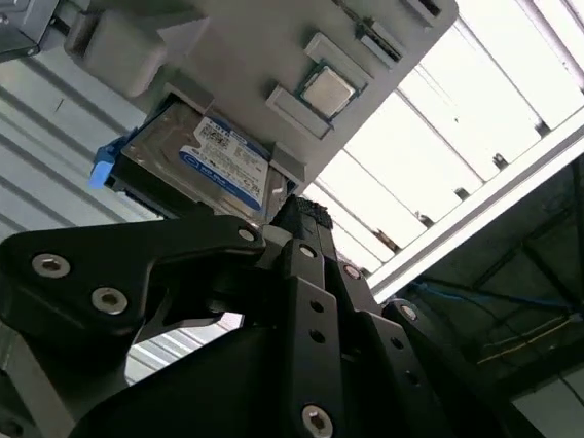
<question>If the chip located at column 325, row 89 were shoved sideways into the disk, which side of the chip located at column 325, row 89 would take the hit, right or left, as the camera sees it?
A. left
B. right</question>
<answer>A.</answer>
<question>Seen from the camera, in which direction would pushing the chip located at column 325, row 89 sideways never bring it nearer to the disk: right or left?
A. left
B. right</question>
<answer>B.</answer>
